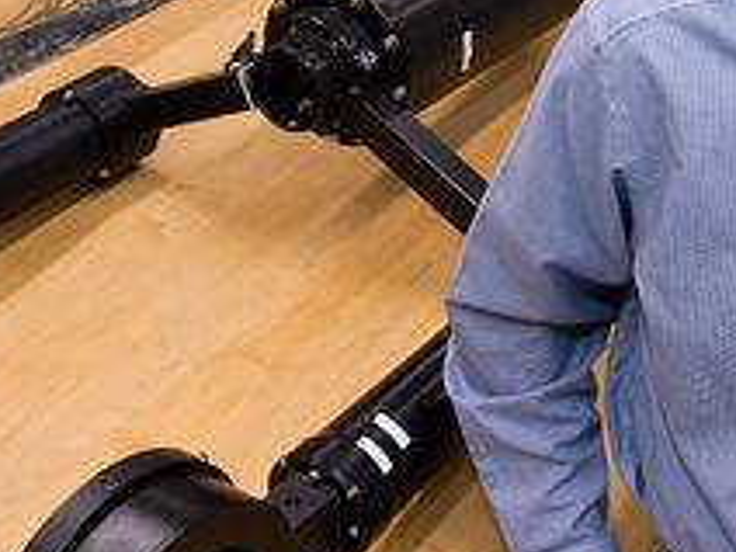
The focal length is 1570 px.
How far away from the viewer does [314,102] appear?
5.16 feet

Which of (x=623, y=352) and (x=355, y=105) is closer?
(x=623, y=352)

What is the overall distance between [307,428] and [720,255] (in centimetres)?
47

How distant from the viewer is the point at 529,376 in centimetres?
117

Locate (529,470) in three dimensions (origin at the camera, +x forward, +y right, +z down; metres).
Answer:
(1.17, 0.12, 0.14)

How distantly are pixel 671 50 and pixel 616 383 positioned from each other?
0.32m

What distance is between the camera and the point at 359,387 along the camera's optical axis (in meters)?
1.39

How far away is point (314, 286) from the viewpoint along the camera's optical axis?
1512mm

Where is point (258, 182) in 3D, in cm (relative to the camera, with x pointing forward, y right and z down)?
(165, -11, -10)

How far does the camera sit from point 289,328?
147cm

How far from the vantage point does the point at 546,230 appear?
109 centimetres

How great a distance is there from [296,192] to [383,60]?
171 millimetres

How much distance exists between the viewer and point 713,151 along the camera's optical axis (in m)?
0.99

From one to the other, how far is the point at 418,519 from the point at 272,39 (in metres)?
0.54

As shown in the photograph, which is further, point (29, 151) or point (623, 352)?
point (29, 151)

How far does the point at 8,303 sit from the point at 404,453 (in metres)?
0.46

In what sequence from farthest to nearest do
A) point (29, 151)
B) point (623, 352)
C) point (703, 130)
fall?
point (29, 151)
point (623, 352)
point (703, 130)

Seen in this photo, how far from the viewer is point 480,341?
116 centimetres

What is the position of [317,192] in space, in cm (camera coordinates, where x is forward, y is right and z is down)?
(164, -5, -9)

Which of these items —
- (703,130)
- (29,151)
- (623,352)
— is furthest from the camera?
(29,151)

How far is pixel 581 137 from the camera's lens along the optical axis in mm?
1045

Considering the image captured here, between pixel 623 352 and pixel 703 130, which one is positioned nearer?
pixel 703 130

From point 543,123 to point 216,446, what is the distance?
1.46ft
